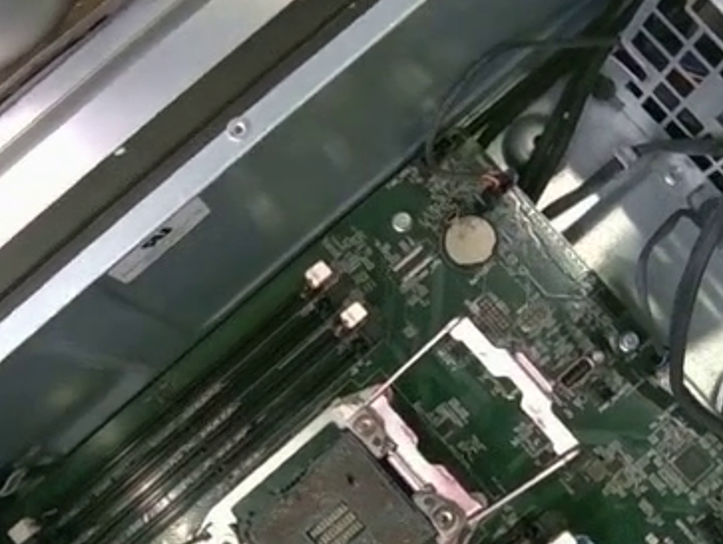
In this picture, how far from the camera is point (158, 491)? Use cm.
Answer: The depth is 30.0 cm.
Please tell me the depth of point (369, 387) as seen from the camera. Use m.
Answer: 0.307 m or so.
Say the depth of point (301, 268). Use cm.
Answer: 31.6 cm.
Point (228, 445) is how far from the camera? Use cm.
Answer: I'd estimate 30.4 cm.
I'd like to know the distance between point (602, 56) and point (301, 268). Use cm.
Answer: I'd say 14.8 cm.
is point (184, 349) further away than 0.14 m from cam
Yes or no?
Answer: yes
